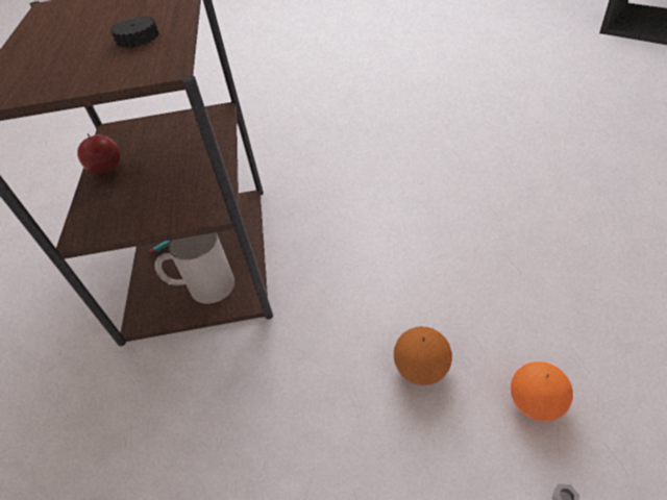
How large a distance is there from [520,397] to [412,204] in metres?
0.45

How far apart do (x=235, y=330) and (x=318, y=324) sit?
13.9 cm

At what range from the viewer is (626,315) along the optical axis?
0.75 metres

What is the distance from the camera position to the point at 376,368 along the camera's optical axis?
0.73m

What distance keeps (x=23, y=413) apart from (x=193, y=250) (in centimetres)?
35.1

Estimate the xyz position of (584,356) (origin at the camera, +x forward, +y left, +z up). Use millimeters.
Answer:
(709, -366, -156)

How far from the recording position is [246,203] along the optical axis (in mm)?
1001

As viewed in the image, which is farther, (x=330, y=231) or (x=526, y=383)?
(x=330, y=231)

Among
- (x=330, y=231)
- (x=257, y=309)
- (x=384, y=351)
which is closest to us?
(x=384, y=351)

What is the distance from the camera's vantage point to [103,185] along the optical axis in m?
0.74

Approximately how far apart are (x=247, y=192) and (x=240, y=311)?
1.022ft

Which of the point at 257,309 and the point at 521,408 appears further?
the point at 257,309

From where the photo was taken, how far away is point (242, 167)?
1108 millimetres

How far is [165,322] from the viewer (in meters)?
0.81

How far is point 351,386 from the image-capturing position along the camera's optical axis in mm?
713

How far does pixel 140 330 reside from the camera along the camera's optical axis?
807 mm

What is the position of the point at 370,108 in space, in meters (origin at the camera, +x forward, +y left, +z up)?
(1.220, -0.093, 0.354)

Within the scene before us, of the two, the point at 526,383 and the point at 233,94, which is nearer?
the point at 526,383

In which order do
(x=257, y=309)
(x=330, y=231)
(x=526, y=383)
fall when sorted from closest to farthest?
(x=526, y=383), (x=257, y=309), (x=330, y=231)

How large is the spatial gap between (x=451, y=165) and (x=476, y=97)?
0.28m

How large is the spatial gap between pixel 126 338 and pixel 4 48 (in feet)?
1.47

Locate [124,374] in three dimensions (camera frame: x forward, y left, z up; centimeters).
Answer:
(76.7, 33.0, -19.6)

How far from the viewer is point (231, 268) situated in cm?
88.2
